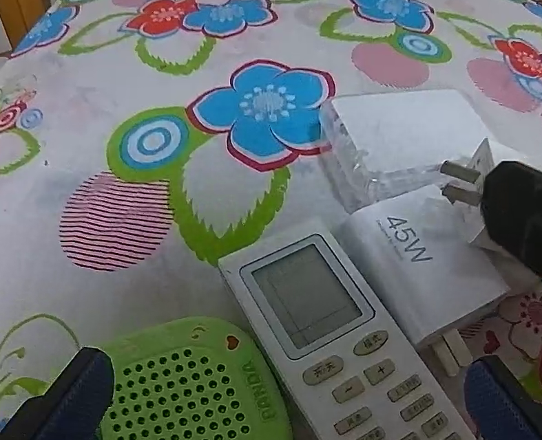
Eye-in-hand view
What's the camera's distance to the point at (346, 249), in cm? Its depth is about 16.8 centimetres.
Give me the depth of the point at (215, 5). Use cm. The camera is 31.7 centimetres from the point at (215, 5).
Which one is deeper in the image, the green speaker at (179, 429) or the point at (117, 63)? The point at (117, 63) is the more distant one.
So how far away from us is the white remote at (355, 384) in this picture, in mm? Looks like 128 millimetres.
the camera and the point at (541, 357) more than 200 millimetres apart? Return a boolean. false
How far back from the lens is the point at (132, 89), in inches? 9.8 inches or so.
